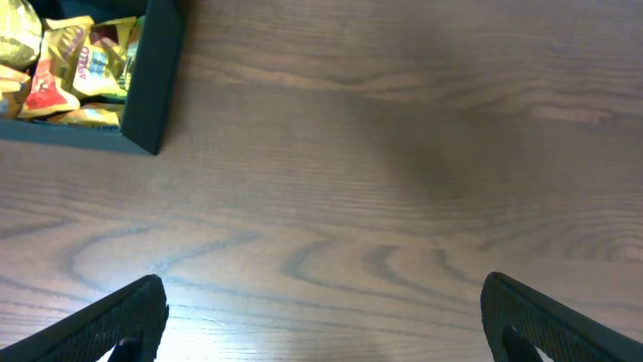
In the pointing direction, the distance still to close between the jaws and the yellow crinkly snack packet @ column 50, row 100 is 264 millimetres.
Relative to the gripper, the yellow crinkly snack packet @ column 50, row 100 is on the left.
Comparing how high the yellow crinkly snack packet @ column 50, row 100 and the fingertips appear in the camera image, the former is higher.
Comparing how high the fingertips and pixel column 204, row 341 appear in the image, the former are higher.
